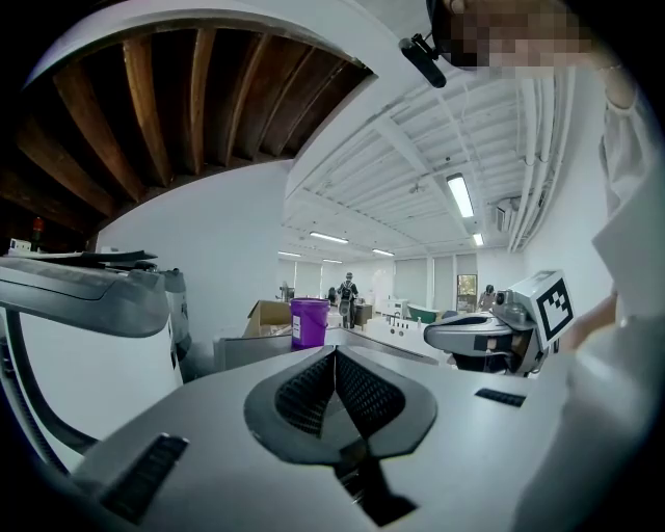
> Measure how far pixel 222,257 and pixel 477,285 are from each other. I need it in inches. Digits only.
243.0
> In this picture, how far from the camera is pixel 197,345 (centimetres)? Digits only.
107.6
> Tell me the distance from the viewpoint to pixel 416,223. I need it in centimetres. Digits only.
345.8
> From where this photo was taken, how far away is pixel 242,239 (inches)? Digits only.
52.9
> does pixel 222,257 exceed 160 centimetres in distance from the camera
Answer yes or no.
No.
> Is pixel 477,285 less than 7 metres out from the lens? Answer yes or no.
Yes.
